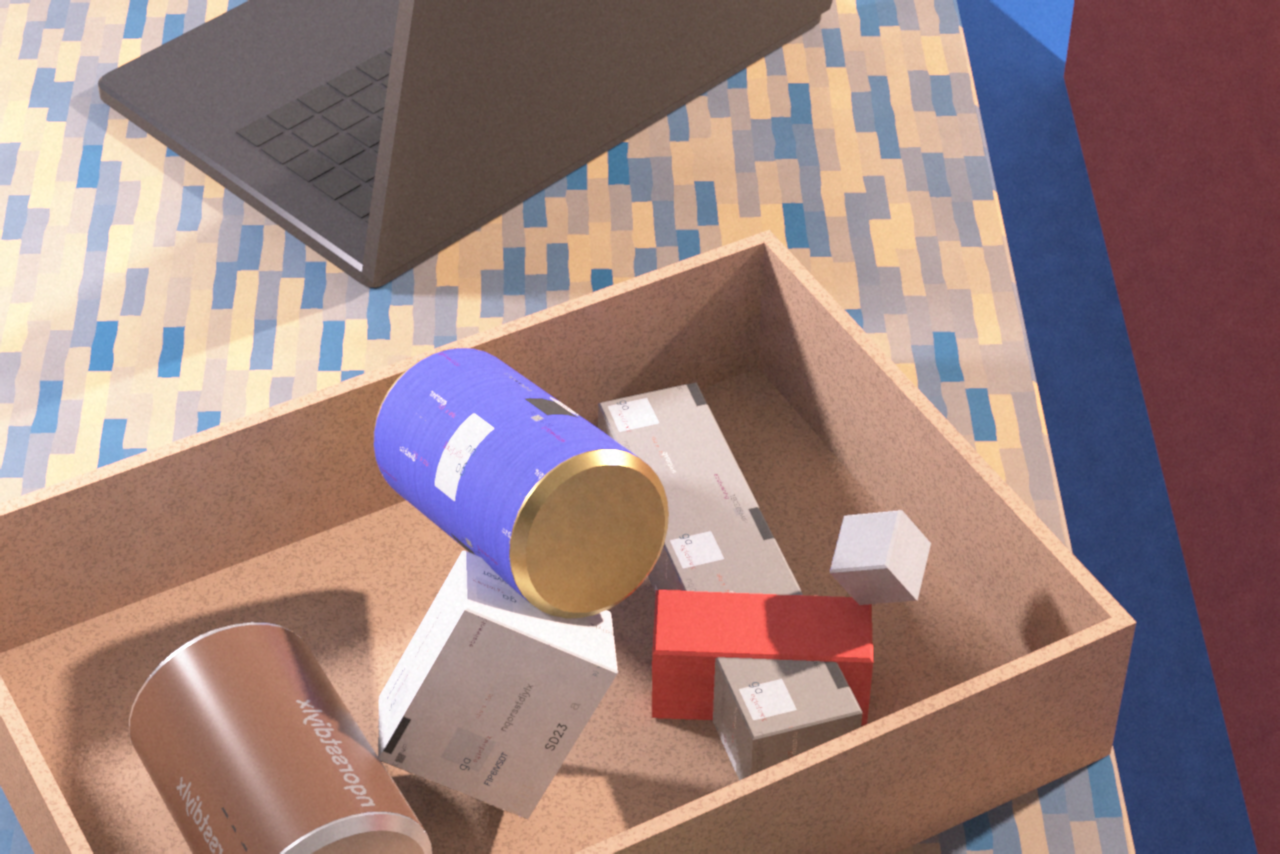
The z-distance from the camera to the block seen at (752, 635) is 105 centimeters.
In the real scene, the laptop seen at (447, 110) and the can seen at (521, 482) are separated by 26 centimeters, point to point.
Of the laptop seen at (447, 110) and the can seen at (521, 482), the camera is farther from the laptop.
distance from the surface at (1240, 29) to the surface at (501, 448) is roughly 135 centimeters
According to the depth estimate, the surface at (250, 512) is 112 centimeters from the camera.
